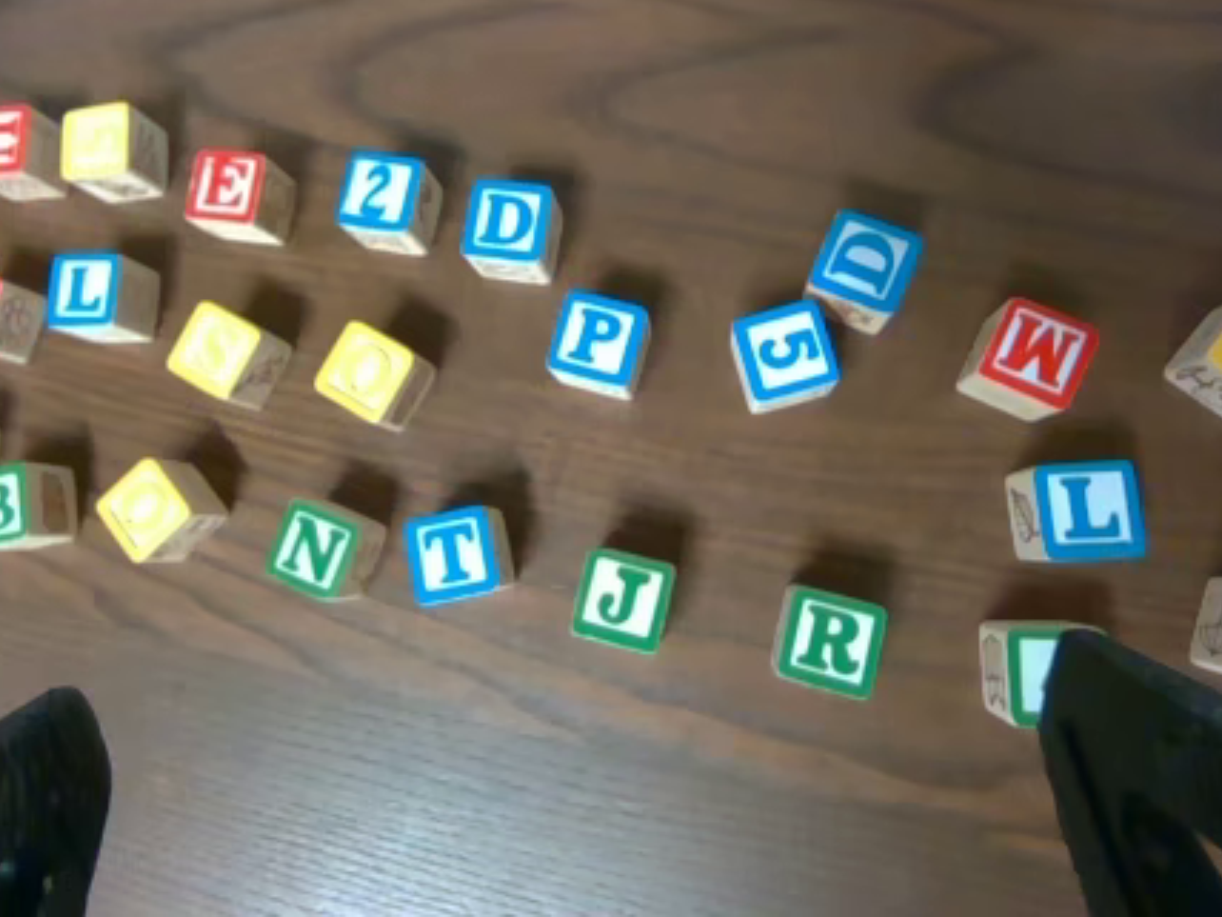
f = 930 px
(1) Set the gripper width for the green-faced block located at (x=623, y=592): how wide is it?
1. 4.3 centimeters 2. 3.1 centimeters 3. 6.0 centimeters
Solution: 2
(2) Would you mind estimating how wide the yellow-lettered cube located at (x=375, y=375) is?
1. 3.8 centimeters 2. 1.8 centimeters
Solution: 1
